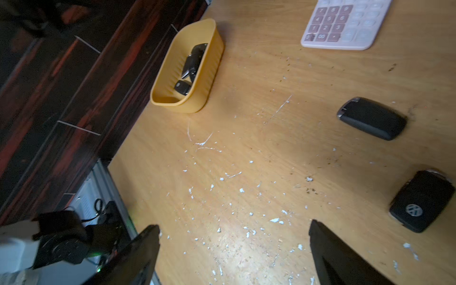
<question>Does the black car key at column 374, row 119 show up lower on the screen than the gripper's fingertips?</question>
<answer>No.</answer>
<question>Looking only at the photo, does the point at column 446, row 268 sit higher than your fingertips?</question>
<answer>No.</answer>
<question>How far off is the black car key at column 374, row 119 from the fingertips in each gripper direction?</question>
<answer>The end effector reaches the black car key at column 374, row 119 with its fingertips after moving 19.6 cm right, 1.5 cm up and 14.8 cm forward.</answer>
